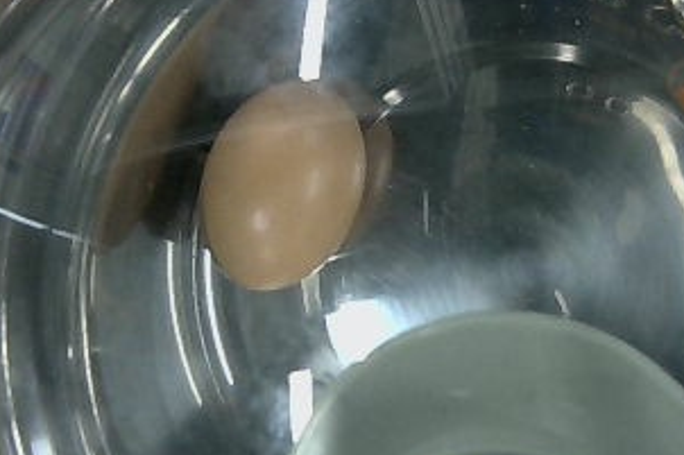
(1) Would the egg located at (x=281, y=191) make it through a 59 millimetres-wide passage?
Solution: Yep
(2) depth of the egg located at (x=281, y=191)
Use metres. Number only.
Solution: 0.272
